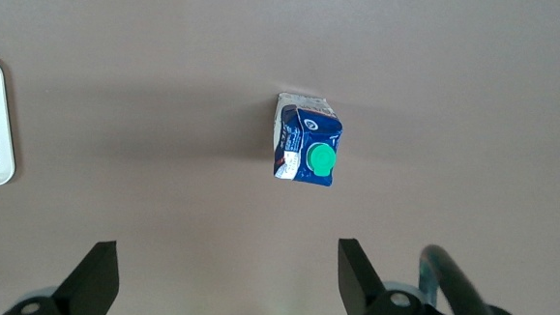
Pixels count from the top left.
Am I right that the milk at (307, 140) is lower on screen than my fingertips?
no
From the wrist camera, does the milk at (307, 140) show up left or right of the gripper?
right
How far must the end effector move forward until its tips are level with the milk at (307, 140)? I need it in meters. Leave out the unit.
0.252
